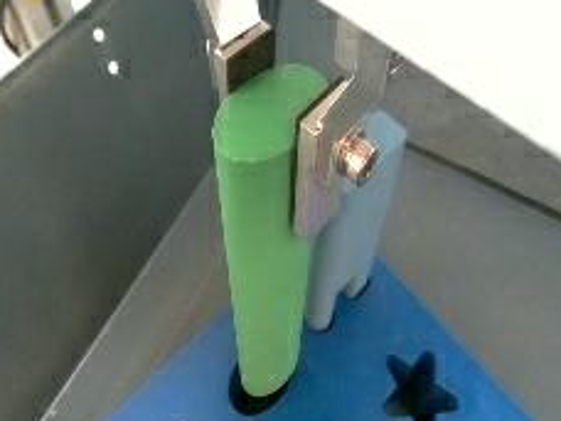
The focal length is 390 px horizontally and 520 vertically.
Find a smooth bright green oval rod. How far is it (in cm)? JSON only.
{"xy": [254, 129], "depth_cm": 12.0}
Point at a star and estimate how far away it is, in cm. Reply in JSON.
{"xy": [417, 395], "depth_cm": 26.5}
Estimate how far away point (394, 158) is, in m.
0.195
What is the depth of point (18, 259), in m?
0.251
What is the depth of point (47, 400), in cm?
28.6
